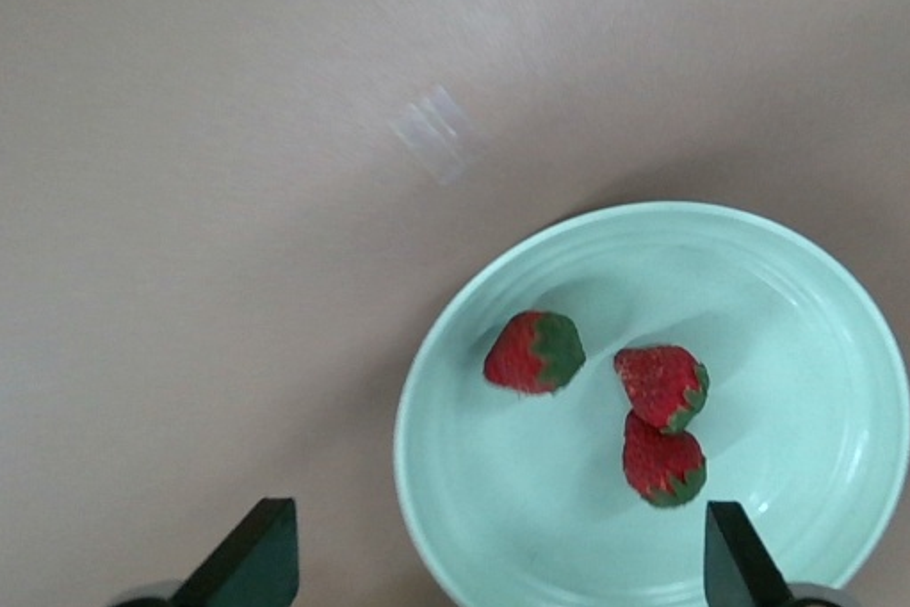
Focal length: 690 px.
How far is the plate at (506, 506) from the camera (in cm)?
26.1
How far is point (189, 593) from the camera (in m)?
0.114
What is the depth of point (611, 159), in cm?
26.1
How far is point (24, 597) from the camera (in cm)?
29.2
